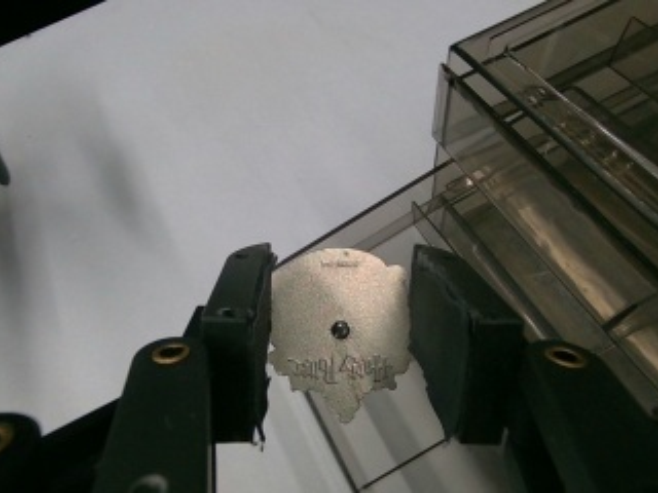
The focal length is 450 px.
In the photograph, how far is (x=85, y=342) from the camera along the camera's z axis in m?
0.214

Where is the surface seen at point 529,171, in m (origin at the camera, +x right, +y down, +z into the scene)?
(0.051, -0.019, 0.118)

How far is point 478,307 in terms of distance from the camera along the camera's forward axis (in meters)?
0.073

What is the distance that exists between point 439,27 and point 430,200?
6.45 inches

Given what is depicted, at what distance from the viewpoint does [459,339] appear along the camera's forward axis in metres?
0.073

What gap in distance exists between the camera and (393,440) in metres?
0.177

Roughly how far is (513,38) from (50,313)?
0.240 m

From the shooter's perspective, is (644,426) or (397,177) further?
(397,177)

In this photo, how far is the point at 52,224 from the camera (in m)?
0.252

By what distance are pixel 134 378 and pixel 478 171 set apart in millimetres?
115

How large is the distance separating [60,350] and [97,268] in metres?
0.046

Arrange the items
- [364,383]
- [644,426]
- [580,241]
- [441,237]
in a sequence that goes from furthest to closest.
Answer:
[441,237] > [580,241] > [364,383] > [644,426]

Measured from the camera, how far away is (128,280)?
0.746ft

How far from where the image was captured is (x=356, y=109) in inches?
10.30

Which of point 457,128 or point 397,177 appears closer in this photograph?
point 457,128

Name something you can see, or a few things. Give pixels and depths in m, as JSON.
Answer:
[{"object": "silver badge", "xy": [334, 327], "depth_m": 0.091}]

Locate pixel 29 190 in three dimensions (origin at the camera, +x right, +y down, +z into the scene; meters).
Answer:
(-0.190, -0.036, 0.268)

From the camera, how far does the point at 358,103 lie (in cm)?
26.4
